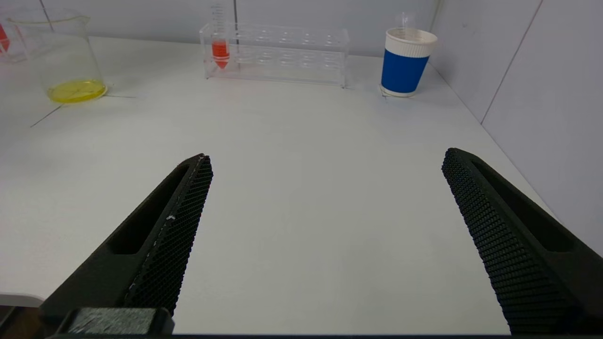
- How much distance separates the camera from the point at <524, 133> (cm)? Round it.
- That's 36 centimeters.
- How much distance separates the camera from the point at <138, 202> (cm)? Round it.
- That's 29 centimeters.
- How much distance separates the camera from the point at <350, 313> (cm)? Round it.
- That's 22 centimeters.
